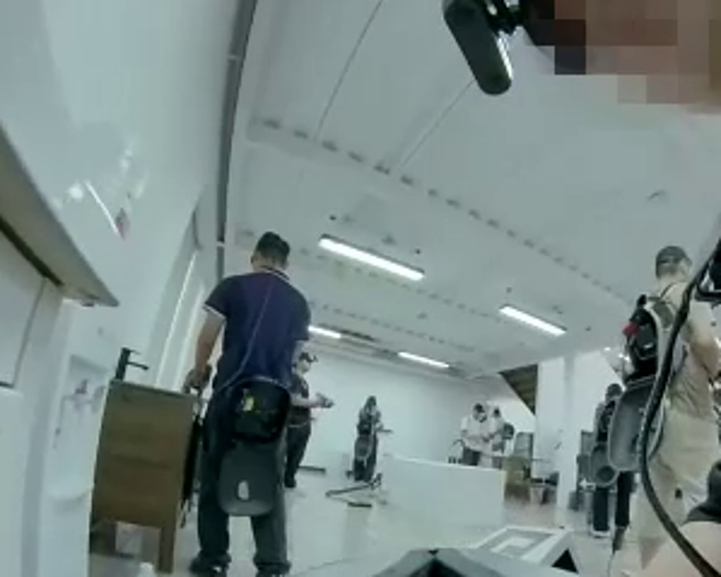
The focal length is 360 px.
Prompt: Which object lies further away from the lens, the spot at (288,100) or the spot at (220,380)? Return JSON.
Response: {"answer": "spot at (288,100)"}

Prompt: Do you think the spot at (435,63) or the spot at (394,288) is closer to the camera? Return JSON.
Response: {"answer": "spot at (435,63)"}

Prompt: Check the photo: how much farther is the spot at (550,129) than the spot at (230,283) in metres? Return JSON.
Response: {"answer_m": 0.80}

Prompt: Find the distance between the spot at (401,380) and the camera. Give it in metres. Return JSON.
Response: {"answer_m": 4.88}

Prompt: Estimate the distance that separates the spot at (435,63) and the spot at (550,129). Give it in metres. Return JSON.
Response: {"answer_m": 0.94}

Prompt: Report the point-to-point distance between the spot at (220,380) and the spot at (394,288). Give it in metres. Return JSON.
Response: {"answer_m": 3.63}

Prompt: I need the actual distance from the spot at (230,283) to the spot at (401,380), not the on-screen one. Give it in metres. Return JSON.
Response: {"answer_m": 3.68}

